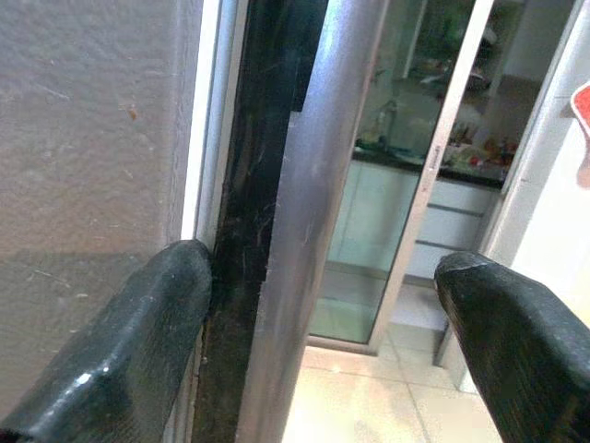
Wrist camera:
So how far away from us is the spot at pixel x=122, y=65 in this picture? Round it.
8 centimeters.
How far off is the spot at pixel x=274, y=97 from the spot at pixel x=122, y=65? Round it.
About 4 centimeters, straight-line.
Is the spot at pixel x=131, y=55 at less than 4 centimeters from the camera?
No
How far away does the spot at pixel x=326, y=189 sit from the point where this was shot? Round it.
9 centimeters, roughly.
What distance separates the spot at pixel x=294, y=65 from the camera? Round it.
Around 8 centimeters.
